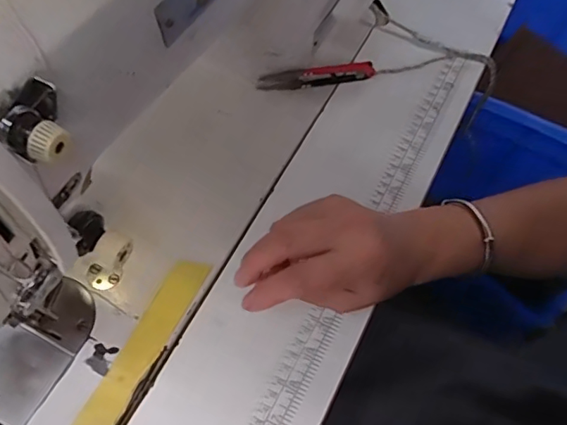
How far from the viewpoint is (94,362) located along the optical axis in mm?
367

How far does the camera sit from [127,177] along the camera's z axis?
428 mm

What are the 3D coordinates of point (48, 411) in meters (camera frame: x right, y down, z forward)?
(-0.152, 0.129, 0.351)

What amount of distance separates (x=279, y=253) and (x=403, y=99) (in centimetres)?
22.7

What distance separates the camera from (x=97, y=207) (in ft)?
1.375

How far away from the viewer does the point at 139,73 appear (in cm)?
26.4

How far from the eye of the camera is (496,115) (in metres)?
0.577

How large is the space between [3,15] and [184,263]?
0.742 ft

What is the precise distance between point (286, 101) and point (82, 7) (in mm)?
264

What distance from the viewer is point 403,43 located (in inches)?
20.28

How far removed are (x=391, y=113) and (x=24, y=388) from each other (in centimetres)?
35.5

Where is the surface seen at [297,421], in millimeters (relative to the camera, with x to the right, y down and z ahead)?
(9, 136, 357)

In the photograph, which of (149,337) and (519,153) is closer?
(149,337)

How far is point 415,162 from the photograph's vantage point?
1.507 ft

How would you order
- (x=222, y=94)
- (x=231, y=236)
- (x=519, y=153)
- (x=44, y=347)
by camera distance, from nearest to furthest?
1. (x=44, y=347)
2. (x=231, y=236)
3. (x=222, y=94)
4. (x=519, y=153)

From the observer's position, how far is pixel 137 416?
0.353 metres

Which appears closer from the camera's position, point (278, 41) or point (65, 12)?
point (65, 12)

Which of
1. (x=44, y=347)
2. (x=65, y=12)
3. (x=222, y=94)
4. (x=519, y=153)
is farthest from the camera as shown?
(x=519, y=153)

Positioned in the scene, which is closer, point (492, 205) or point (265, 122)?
point (492, 205)

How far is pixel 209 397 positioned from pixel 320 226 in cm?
13.8

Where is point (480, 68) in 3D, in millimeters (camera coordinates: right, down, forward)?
(183, -134, 513)

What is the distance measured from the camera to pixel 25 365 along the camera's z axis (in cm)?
36.3

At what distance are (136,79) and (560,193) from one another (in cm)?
32.4
